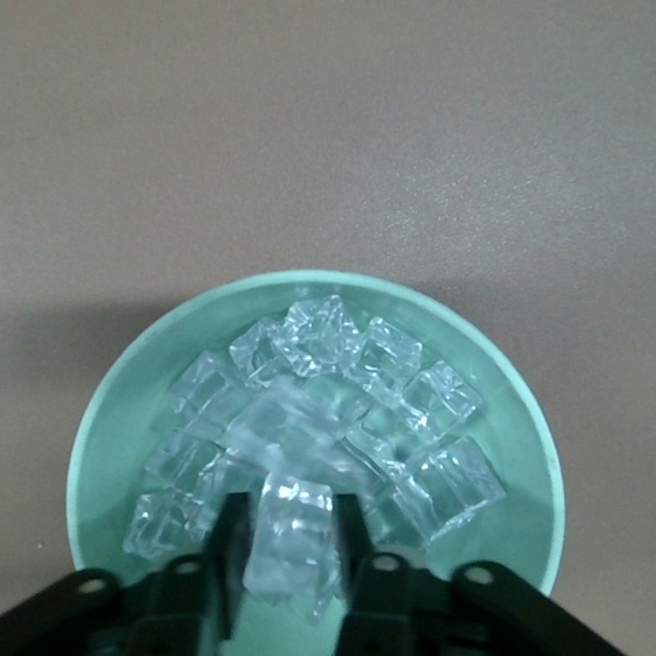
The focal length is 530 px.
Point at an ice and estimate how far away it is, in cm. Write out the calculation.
Pixel: (319, 335)
Edge pixels: (276, 343), (357, 330)
Span in pixels = sqrt((357 - 276)**2 + (343 - 330)**2) = 82 px
Actual span ~ 2.6 cm
Distance = focal length * actual span / span in pixels = 530 * 2.6 / 82 = 16.8 cm
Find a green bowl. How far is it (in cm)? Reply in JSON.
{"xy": [517, 533], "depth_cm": 15.2}
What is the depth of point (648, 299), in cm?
18.6
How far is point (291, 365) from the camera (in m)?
0.168
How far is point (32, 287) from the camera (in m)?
0.195
